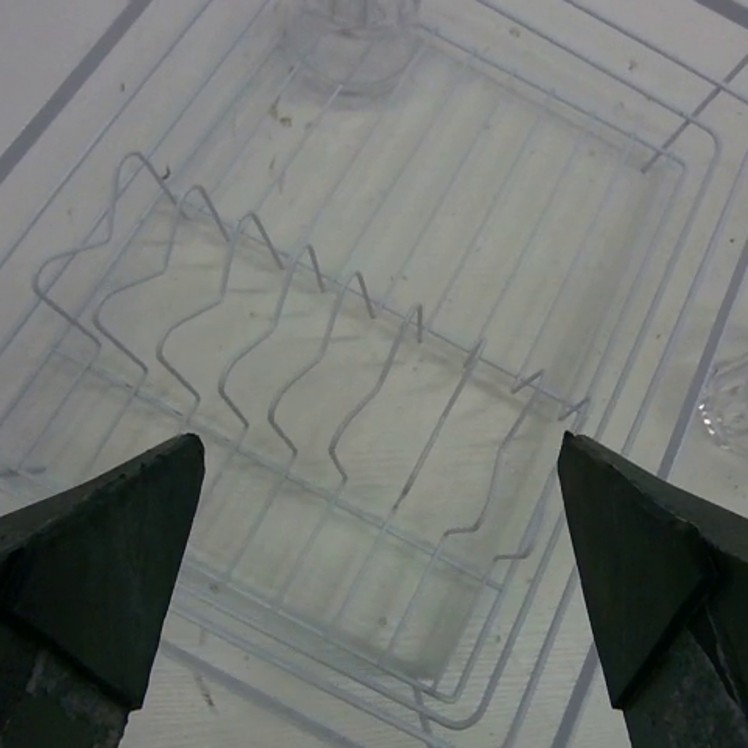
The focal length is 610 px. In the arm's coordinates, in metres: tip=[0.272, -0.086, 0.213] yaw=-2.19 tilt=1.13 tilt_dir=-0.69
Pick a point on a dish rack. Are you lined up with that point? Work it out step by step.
Dish rack: pixel (410, 273)
Spot straight below the gripper: (340, 523)
Offset right in the picture ≈ 0.039 m
Offset up in the picture ≈ 0.151 m
Picture right, in the arm's axes = (cos(yaw), sin(yaw)) = (cos(-2.19), sin(-2.19)) = (-0.580, -0.814)
Picture up, in the arm's axes = (-sin(yaw), cos(yaw)) = (0.814, -0.580)
Move = offset right · picture right + offset up · picture up = 0.039 · (-0.580, -0.814) + 0.151 · (0.814, -0.580) = (0.100, -0.119) m
Target = tip + move = (0.272, -0.086) + (0.100, -0.119) = (0.372, -0.205) m
Distance to move = √(0.100² + (-0.119)²) = 0.155 m
Lined up (within 0.02 m)? 0.155 ≥ 0.02, so no
